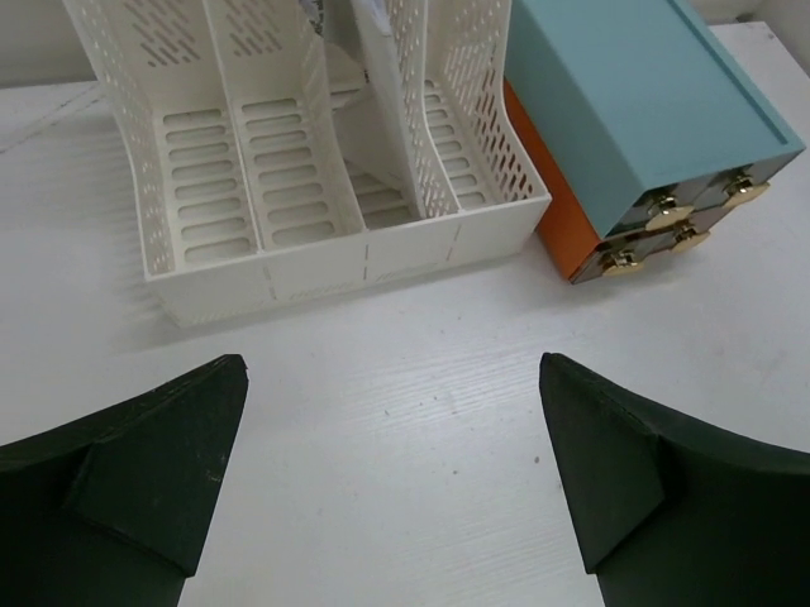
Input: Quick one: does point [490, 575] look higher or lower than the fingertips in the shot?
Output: lower
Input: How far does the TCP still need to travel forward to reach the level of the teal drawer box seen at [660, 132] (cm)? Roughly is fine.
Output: approximately 27 cm
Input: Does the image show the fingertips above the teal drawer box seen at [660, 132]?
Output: no
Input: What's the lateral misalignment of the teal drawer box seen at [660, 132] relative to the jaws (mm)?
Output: 202 mm to the right
